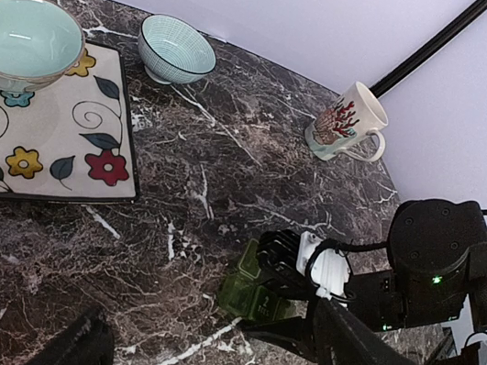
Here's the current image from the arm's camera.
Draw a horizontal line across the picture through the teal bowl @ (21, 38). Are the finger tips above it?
no
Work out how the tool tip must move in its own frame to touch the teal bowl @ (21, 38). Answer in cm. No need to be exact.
left 19, up 9 and forward 23
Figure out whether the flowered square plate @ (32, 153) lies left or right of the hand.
left
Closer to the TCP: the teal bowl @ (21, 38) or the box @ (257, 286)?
box
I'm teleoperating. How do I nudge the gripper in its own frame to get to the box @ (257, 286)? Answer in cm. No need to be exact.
right 5, down 16 and forward 16
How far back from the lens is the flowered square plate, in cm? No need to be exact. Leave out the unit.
25
